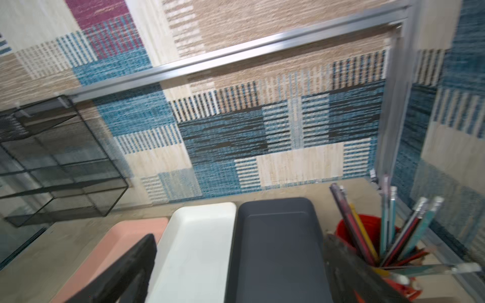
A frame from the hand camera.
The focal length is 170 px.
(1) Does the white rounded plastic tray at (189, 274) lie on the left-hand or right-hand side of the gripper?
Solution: Left
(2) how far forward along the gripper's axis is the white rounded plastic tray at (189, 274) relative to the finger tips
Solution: 15.7cm
